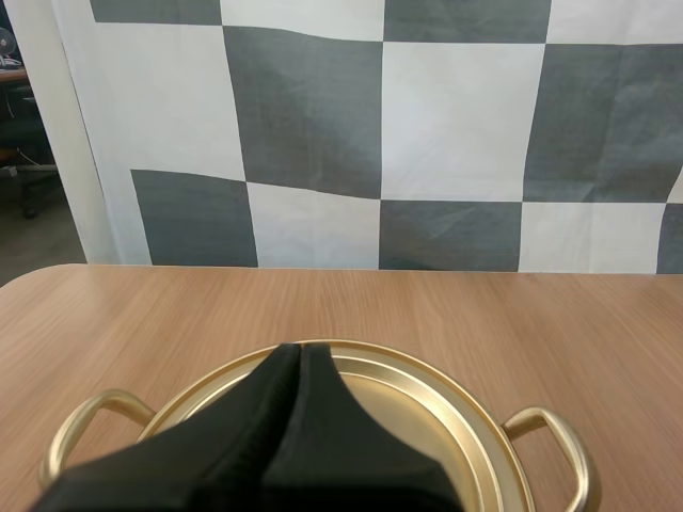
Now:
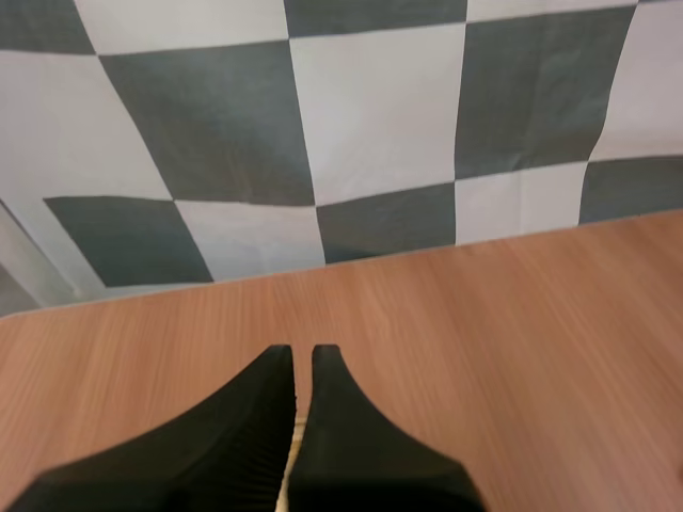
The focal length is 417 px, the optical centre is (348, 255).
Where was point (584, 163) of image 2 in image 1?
[661, 204]
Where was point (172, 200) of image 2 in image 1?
[244, 180]
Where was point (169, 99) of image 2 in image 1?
[268, 79]
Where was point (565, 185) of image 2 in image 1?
[640, 225]
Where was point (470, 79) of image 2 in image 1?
[545, 98]
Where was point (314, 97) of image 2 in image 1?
[397, 95]
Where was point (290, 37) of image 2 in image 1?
[384, 41]
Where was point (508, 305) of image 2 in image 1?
[578, 328]
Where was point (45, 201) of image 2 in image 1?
[131, 172]
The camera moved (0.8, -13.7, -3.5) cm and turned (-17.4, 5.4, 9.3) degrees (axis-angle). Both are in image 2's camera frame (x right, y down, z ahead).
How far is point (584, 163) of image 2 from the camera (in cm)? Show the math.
Match in image 1: (661, 204)
Lens distortion: small
Without the rotation = (661, 204) rotated by (17.4, -5.4, -9.3) degrees = (609, 24)
Disparity in y = 24 - 163 = -139 px
Pixels from centre = 24 - 255 = -231 px
Depth = (focal length · move down - pixels from centre · move ahead) / disparity = (417 · (-13.7) - (-231) · (-3.5)) / (-139) = (-5712.9 - 808.5) / (-139) = -6521.4 / (-139) = 46.9 cm
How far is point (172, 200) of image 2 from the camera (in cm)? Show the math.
Match in image 1: (244, 180)
Lens distortion: small
Without the rotation = (244, 180) rotated by (17.4, -5.4, -9.3) degrees = (164, 58)
Disparity in y = 58 - 200 = -142 px
Pixels from centre = 58 - 255 = -197 px
Depth = (focal length · move down - pixels from centre · move ahead) / disparity = (417 · (-13.7) - (-197) · (-3.5)) / (-142) = (-5712.9 - 689.5) / (-142) = -6402.4 / (-142) = 45.1 cm
